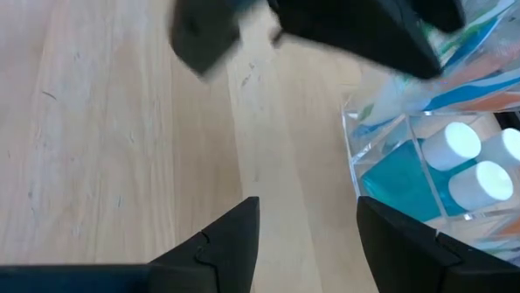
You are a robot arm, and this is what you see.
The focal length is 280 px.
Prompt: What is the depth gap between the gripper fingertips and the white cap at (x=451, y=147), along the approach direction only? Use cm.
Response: Still 4.8 centimeters.

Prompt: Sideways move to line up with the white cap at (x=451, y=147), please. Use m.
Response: Looks like 0.081 meters right.

